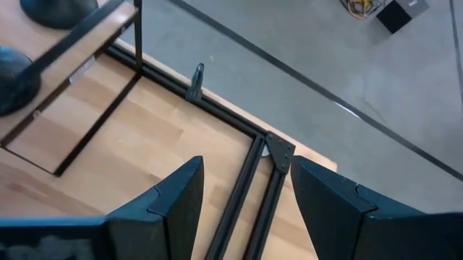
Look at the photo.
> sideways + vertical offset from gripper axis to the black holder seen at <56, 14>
184 mm to the left, 82 mm up
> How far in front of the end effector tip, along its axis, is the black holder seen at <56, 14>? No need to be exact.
162 mm
